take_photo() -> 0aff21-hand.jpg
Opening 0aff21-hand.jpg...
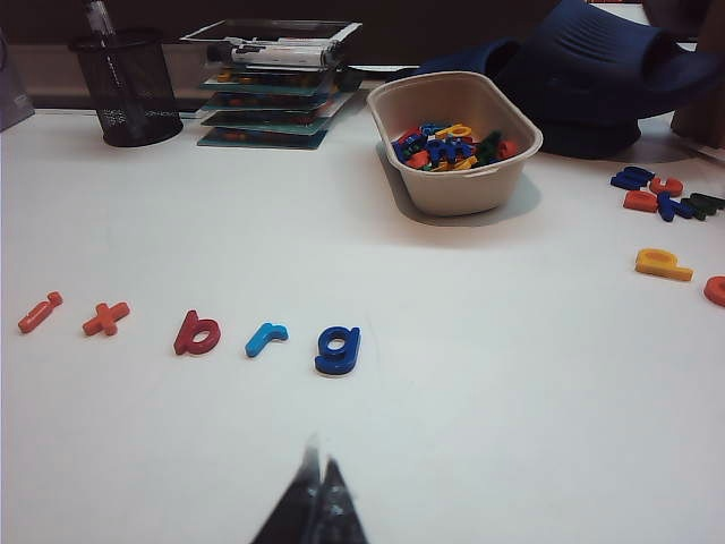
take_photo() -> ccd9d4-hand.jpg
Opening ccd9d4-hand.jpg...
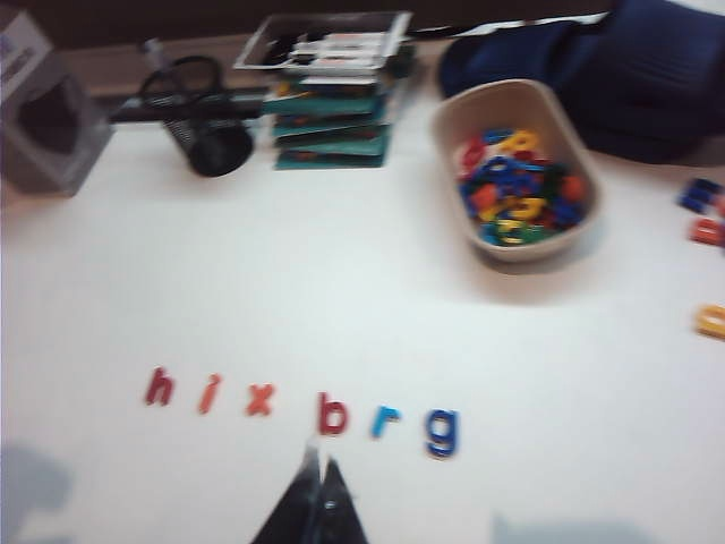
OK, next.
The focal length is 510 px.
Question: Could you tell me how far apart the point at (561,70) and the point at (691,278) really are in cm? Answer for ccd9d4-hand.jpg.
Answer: 22.4 cm

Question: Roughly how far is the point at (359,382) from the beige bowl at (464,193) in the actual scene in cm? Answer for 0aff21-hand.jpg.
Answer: 17.1 cm

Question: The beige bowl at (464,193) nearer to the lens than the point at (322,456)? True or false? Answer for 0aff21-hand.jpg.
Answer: false

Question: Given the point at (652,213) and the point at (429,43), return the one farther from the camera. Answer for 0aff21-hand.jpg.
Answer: the point at (429,43)

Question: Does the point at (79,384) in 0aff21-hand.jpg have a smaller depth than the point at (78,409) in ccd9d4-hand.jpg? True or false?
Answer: true

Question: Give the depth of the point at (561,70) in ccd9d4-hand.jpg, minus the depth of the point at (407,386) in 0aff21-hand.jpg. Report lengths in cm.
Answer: 21.8 cm

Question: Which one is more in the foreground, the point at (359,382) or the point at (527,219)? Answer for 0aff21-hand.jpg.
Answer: the point at (359,382)

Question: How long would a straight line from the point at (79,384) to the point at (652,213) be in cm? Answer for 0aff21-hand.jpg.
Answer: 40.3 cm

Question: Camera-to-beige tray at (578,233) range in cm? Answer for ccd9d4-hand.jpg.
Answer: 38.8 cm

